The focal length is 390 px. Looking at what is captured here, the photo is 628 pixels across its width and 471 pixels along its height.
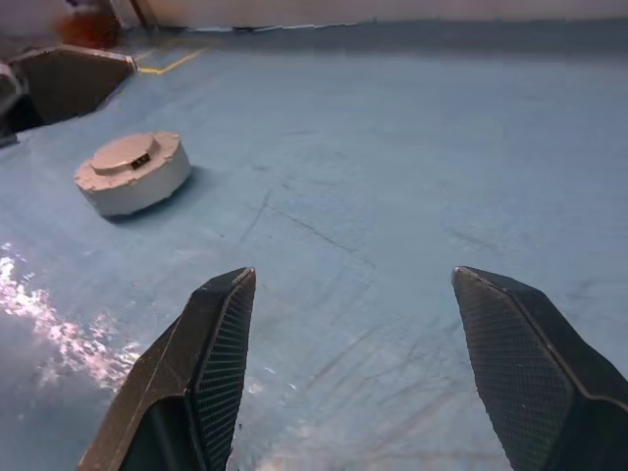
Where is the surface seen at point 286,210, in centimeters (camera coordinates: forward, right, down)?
(29.8, -1.7, -1.9)

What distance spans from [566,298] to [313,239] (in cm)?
15.1

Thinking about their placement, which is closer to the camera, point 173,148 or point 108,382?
point 108,382

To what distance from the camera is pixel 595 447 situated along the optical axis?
0.195 feet

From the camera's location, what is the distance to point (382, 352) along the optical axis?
7.77 inches

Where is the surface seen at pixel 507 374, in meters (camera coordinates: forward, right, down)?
(0.076, 0.040, 0.028)

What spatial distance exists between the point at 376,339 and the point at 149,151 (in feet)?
0.77

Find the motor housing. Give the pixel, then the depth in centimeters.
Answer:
(132, 173), 30.9 centimeters

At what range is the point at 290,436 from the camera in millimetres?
177

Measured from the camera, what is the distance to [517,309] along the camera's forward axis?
0.243 ft

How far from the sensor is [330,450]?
16.9cm

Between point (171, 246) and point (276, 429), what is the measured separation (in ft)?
0.55

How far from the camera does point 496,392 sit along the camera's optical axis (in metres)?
0.08

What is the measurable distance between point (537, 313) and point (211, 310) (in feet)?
0.20

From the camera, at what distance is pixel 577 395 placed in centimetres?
5.9

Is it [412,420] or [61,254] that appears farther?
[61,254]

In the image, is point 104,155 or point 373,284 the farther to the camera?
point 104,155

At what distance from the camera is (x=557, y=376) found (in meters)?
0.06
